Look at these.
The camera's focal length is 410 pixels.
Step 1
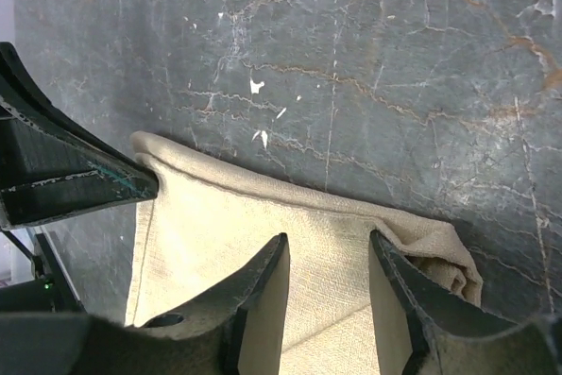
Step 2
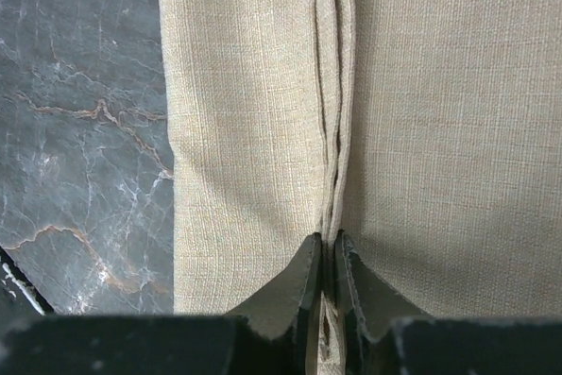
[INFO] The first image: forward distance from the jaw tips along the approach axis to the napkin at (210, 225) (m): 0.052
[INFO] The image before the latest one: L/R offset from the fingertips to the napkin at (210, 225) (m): left 0.068
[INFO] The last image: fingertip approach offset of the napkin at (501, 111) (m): 0.018
